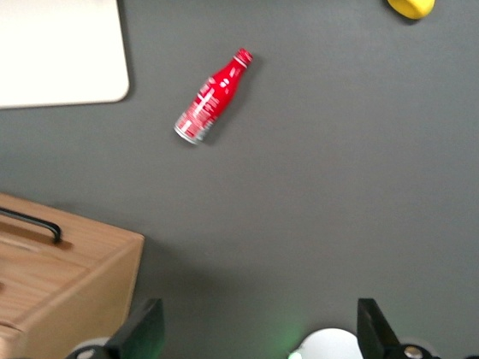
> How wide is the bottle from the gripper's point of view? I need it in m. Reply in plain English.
0.054 m
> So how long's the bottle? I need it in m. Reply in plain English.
0.189 m end to end.
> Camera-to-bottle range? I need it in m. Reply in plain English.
Approximately 0.573 m.
